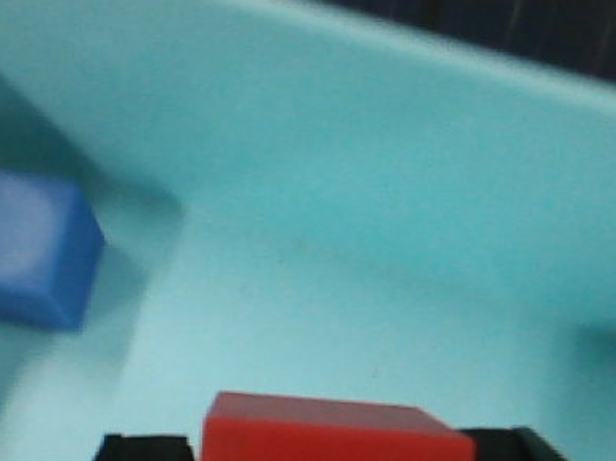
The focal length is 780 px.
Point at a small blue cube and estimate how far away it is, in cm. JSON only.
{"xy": [24, 239], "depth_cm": 22.5}
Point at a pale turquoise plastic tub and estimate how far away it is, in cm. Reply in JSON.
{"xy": [351, 207], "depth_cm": 24.0}
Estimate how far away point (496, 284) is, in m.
0.26
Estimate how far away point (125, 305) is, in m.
0.26
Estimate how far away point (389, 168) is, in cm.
21.6
